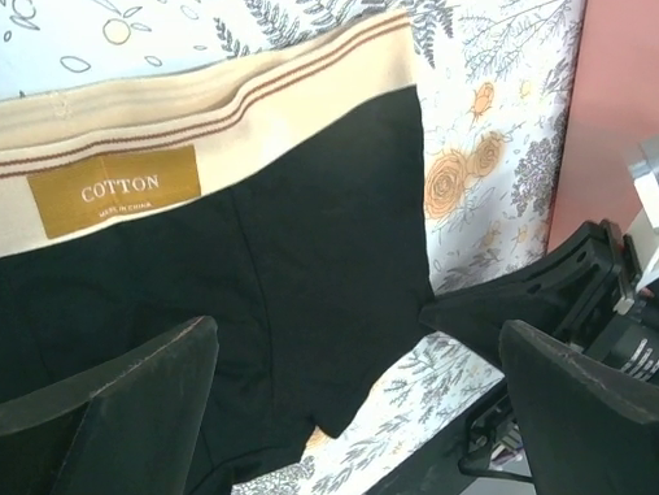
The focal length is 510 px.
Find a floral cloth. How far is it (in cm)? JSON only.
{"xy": [51, 22], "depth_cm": 15.6}
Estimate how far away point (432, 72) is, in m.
0.27
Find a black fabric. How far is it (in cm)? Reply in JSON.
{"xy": [304, 257], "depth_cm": 25.4}
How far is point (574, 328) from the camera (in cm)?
29.1
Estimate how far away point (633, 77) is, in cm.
32.6
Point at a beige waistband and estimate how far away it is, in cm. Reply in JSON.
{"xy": [56, 166], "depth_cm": 16.9}
